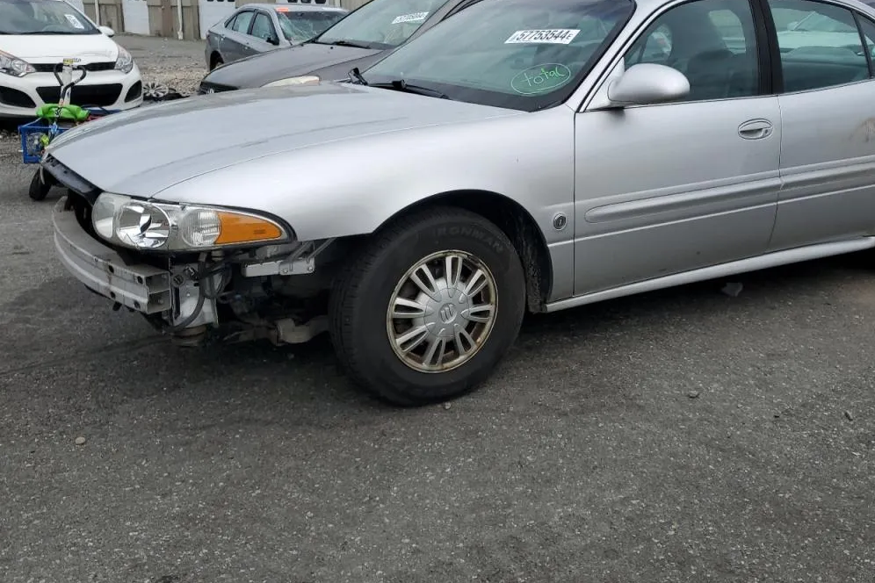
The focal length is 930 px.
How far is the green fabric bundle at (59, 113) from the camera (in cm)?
644.1
